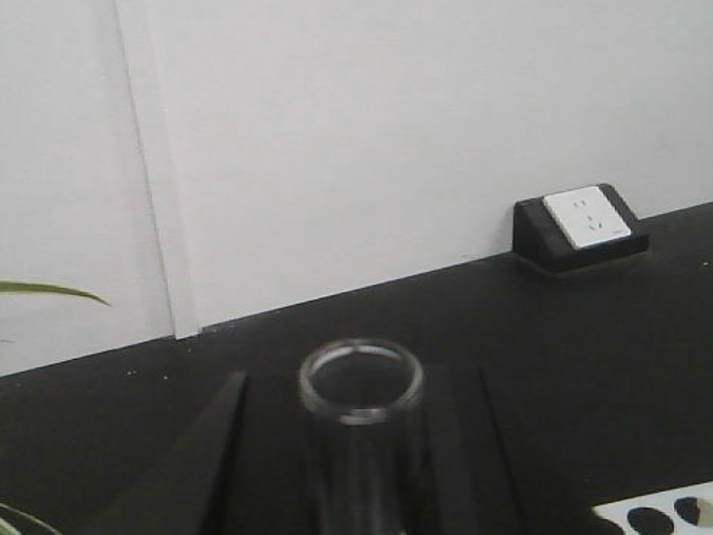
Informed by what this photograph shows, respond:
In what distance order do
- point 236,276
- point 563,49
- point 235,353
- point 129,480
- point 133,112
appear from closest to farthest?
point 129,480 → point 133,112 → point 235,353 → point 236,276 → point 563,49

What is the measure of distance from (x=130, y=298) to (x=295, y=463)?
0.702m

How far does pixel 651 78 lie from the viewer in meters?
0.937

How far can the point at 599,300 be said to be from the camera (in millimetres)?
805

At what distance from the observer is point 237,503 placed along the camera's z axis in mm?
87

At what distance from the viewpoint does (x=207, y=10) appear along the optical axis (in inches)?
26.99

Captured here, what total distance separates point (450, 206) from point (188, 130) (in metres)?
0.335

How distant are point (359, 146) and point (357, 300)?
17.9cm

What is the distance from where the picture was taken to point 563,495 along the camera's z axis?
86 mm

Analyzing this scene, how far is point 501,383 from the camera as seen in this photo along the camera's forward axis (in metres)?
0.668

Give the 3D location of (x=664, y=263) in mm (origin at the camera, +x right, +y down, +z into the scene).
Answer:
(379, -5, 879)

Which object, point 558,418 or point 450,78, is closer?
point 558,418

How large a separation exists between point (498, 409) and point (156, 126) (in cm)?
65.7

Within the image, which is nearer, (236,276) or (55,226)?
(55,226)

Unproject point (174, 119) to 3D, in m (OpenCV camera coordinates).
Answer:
(-0.181, -0.148, 0.708)

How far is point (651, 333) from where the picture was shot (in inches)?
28.92

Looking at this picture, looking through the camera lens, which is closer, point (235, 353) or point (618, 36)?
point (235, 353)

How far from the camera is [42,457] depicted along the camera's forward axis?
61.2 cm

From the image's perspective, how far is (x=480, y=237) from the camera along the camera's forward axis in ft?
3.012

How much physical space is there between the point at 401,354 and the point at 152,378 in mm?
650

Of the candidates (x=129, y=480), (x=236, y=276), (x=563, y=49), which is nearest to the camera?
(x=129, y=480)

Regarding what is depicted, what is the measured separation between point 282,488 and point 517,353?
0.651 metres

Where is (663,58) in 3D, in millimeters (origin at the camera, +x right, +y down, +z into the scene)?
(403, -275, 933)
